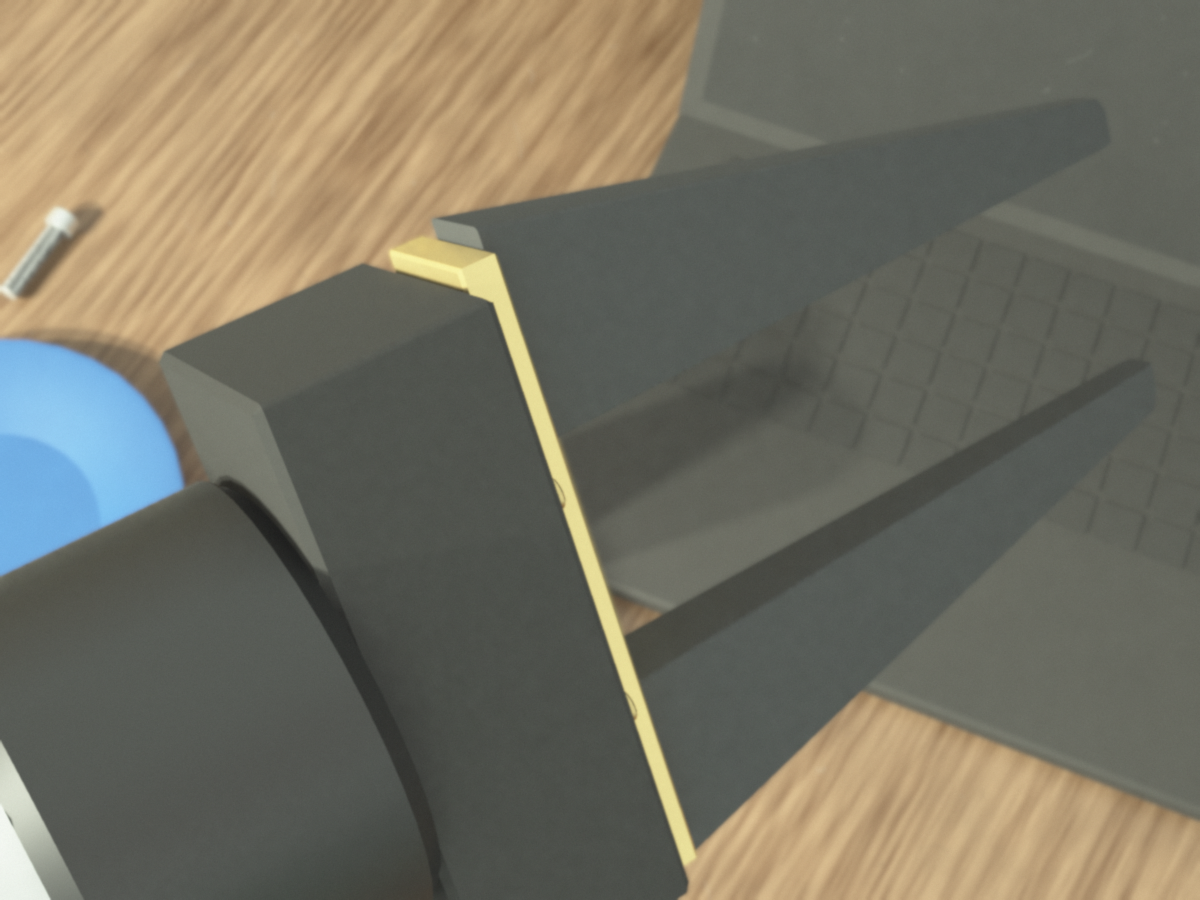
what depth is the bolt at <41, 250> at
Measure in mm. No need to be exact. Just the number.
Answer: 719
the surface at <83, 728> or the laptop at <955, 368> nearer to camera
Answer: surface at <83, 728>
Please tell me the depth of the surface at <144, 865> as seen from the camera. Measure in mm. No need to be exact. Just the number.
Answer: 191
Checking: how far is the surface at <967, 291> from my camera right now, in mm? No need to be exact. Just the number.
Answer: 708
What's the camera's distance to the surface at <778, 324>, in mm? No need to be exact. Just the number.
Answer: 700
